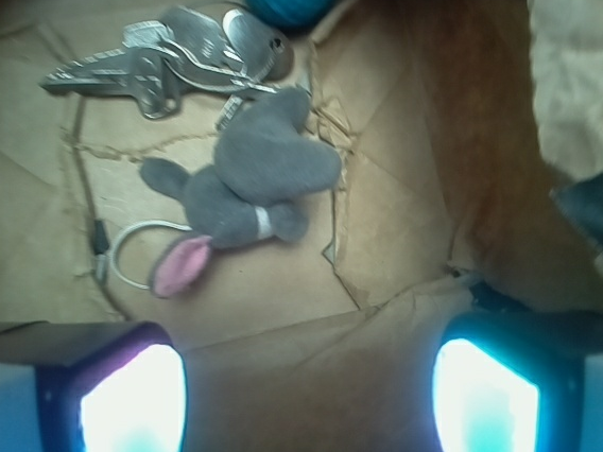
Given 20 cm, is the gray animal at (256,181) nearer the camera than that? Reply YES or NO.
YES

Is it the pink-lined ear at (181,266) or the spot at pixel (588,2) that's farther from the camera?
the pink-lined ear at (181,266)

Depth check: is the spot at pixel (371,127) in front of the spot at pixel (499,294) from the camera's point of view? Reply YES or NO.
NO

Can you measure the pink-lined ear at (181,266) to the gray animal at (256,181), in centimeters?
4.4 cm

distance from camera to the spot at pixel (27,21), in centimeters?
13.0 cm

